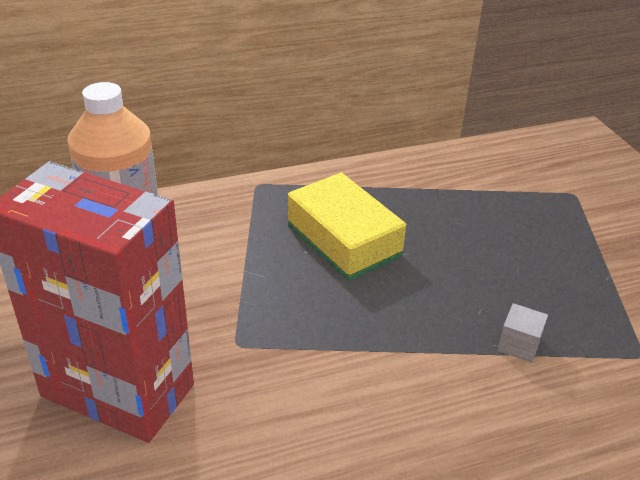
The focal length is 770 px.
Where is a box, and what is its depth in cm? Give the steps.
Location: (98, 296)
Endpoints: (14, 311), (183, 292)
Span in pixels = sqrt((183 - 14)**2 + (311 - 292)**2) = 170 px
Physical span ~ 10.8 cm
Distance = focal length * physical span / span in pixels = 770 * 10.8 / 170 = 48.9 cm
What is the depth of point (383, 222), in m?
0.66
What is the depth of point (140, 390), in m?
0.49
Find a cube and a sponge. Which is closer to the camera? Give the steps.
Cube: pixel (522, 332), depth ~ 57.9 cm
Sponge: pixel (346, 225), depth ~ 65.6 cm
Depths: 57.9 < 65.6
Answer: cube
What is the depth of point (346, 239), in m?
0.64
